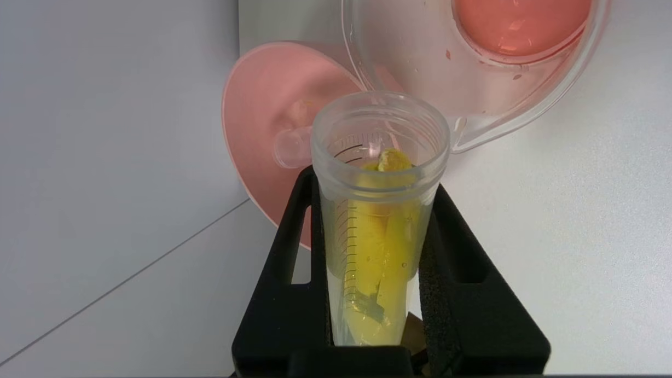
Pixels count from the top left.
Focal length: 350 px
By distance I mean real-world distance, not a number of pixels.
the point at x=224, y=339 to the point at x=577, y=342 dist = 52.9 centimeters.
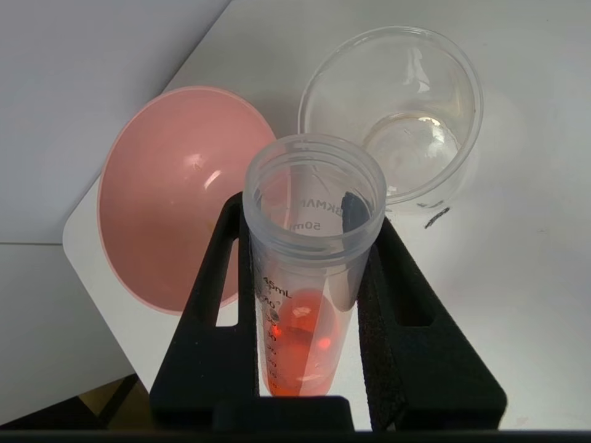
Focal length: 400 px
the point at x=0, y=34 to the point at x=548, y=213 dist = 35.8 centimeters.
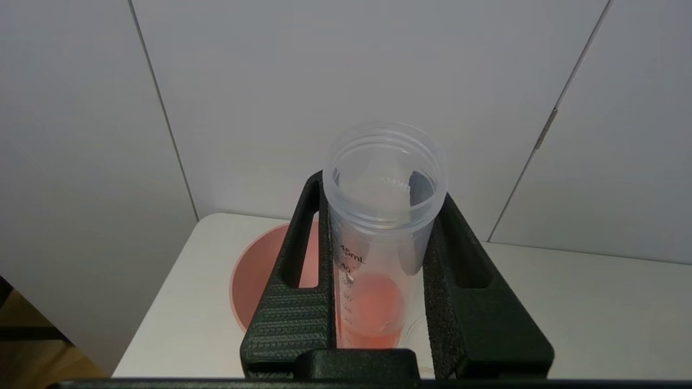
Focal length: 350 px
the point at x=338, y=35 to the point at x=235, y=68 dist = 10.6 centimeters.
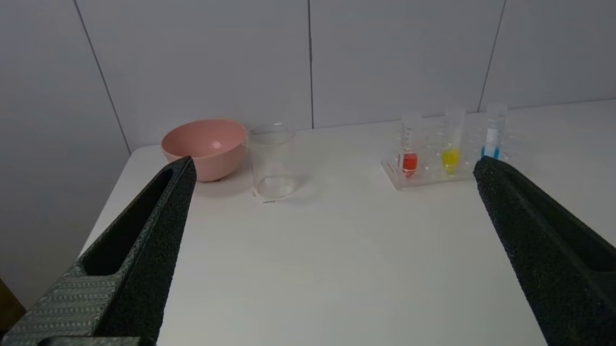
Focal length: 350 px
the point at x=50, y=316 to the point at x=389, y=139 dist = 69.2 centimeters.
